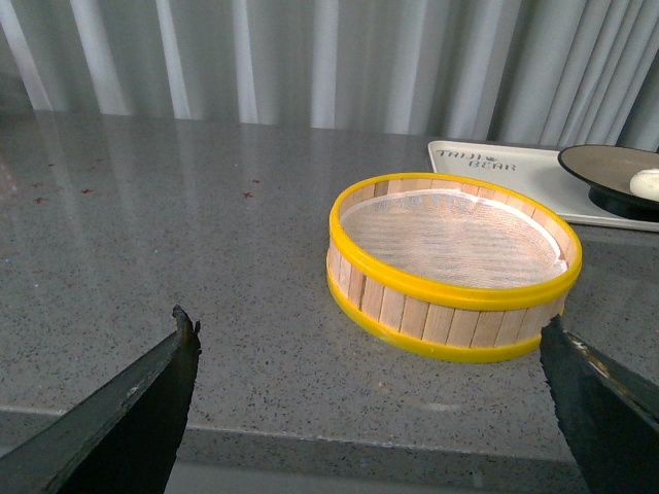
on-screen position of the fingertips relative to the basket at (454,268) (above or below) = below
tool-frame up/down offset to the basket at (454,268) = down: 12.6 cm
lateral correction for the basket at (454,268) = right
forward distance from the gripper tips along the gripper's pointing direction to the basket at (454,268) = 23.4 cm
